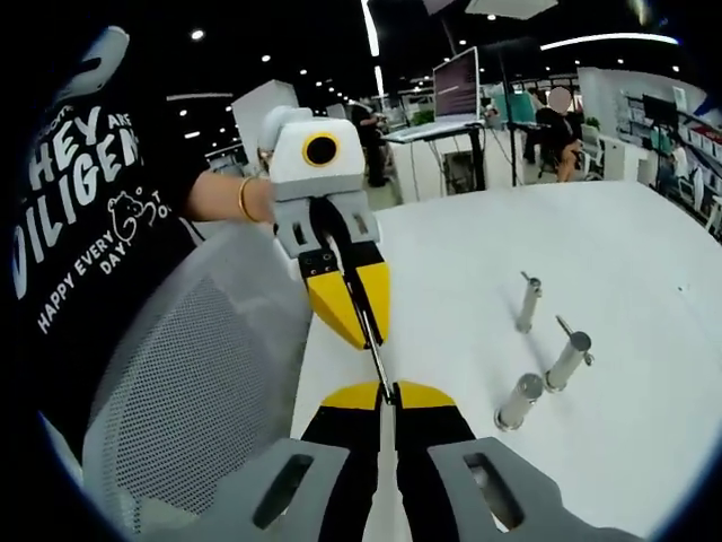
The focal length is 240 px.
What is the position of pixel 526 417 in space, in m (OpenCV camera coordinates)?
(0.124, 0.117, 0.143)

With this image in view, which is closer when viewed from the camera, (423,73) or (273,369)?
(273,369)

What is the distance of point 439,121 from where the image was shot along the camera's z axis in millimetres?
740

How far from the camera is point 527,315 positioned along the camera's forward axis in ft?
0.647

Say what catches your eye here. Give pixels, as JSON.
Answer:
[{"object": "cotter pin", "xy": [377, 351]}, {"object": "grey mesh chair", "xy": [191, 374]}]

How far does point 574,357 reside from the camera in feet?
0.390

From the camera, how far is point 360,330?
0.394ft

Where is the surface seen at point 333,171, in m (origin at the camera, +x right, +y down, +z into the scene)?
(-0.032, -0.080, 0.168)

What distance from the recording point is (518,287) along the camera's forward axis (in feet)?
0.860

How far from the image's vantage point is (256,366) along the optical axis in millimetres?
250

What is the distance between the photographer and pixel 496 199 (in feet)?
1.588

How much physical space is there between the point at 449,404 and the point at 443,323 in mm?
181

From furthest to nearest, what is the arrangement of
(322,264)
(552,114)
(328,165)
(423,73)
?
(423,73), (552,114), (328,165), (322,264)

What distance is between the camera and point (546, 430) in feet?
0.412

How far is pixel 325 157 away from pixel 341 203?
40mm

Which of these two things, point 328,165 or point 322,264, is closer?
point 322,264

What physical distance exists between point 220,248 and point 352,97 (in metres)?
5.274

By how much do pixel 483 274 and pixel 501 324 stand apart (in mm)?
88
